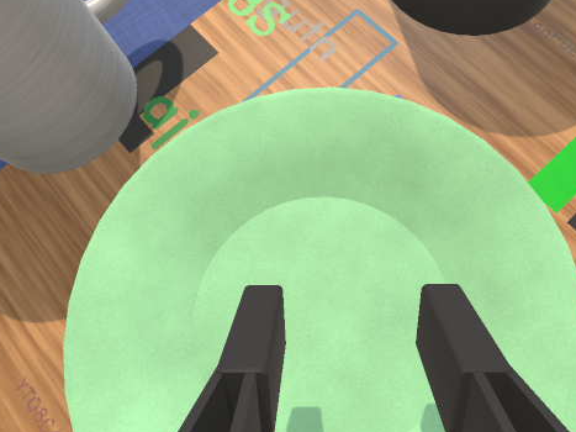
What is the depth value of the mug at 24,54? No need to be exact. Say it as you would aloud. one hundred thirty-eight millimetres
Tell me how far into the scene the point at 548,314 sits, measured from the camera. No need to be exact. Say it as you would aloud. one hundred twenty-eight millimetres
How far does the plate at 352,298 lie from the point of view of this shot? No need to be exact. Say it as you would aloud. one hundred fifty-two millimetres
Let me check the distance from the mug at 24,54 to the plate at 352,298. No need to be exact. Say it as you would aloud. one hundred thirty-eight millimetres
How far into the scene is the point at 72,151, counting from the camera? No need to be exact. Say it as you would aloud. one hundred seventy-eight millimetres
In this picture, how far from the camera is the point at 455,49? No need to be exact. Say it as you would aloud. one hundred eighty-four millimetres
